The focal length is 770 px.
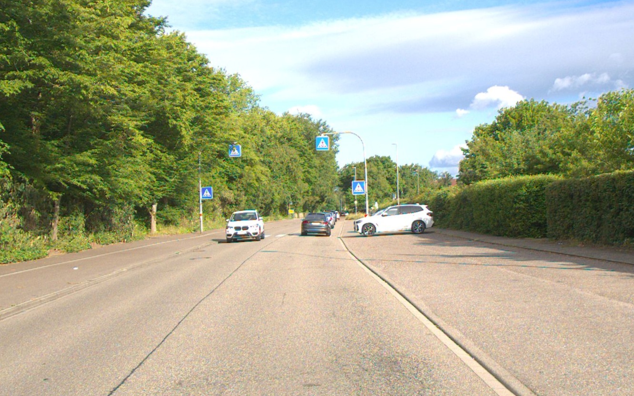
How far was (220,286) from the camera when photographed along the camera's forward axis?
15.3 meters

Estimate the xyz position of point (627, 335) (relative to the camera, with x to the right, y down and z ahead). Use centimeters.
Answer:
(337, 142, 838)

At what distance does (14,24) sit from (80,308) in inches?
443

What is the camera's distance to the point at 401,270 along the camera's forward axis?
57.9ft

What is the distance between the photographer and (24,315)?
12.1m

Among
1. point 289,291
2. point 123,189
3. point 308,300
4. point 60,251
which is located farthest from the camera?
point 123,189

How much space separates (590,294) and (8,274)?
13.6m

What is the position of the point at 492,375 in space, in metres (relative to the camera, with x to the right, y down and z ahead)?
(1.59, 1.54, 6.95)

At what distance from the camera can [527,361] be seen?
24.1 ft

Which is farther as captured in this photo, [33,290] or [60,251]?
[60,251]

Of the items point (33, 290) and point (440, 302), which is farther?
point (33, 290)

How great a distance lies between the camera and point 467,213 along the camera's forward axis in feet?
138

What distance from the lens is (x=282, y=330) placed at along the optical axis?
9.47 meters

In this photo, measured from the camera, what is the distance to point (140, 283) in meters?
17.0

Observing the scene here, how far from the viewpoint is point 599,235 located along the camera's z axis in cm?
2352

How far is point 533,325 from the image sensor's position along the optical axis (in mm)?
9214

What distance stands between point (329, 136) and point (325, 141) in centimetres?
45

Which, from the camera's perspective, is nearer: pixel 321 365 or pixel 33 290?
pixel 321 365

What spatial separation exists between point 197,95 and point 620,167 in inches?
1235

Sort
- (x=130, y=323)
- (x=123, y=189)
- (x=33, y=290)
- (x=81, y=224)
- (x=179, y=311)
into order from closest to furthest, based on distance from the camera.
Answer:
(x=130, y=323), (x=179, y=311), (x=33, y=290), (x=81, y=224), (x=123, y=189)

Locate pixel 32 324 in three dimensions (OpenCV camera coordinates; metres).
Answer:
(-4.16, 1.76, 11.11)

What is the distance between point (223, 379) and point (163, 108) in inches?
1530

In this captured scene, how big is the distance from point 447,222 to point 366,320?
129 feet
